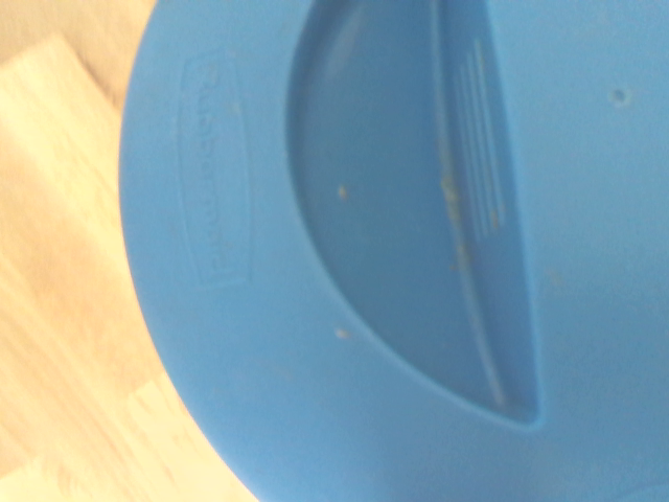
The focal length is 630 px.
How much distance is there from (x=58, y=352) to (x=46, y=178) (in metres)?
0.11

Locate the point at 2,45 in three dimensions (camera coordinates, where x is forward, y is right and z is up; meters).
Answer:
(0.355, -0.185, 0.111)

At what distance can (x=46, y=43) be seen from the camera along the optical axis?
0.36 meters

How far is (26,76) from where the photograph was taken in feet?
1.18

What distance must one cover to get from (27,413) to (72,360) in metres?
0.04

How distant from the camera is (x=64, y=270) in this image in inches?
14.98

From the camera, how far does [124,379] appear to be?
0.40 m

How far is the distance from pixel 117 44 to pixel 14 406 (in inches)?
8.90

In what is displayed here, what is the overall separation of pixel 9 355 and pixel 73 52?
18.3cm

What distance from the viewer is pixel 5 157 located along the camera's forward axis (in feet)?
1.20

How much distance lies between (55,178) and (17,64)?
66mm

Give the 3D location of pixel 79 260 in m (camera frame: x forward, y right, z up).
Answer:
(0.381, -0.152, -0.009)

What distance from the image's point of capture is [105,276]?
1.260ft

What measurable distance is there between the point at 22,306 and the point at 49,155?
9.2 cm

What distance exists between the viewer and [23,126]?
0.36m

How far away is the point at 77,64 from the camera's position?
362 millimetres

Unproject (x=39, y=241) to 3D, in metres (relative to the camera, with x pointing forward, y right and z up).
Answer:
(0.376, -0.174, 0.002)

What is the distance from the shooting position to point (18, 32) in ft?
1.16
